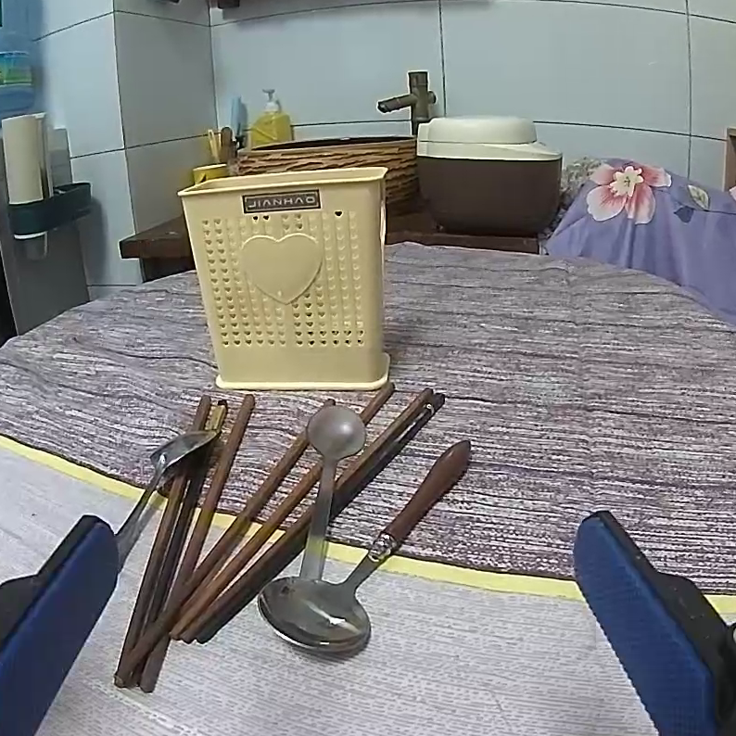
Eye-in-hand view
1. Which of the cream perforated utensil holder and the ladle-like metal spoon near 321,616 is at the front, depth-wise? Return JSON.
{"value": "ladle-like metal spoon"}
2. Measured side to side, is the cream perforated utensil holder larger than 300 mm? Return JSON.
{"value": false}
